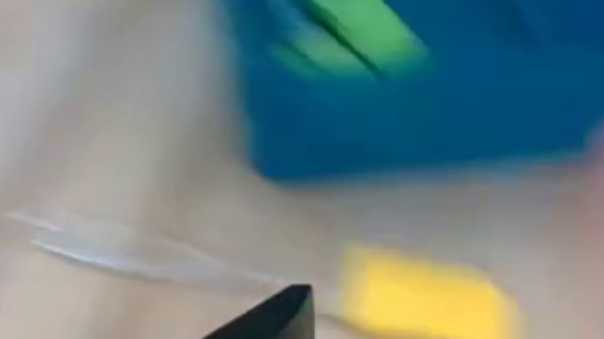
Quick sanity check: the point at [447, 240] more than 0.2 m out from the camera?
yes

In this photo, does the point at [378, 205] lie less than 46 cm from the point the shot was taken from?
yes

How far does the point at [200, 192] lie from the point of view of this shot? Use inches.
about 10 in

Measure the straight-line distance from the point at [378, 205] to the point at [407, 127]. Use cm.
about 4 cm

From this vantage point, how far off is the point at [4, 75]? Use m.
about 0.27 m

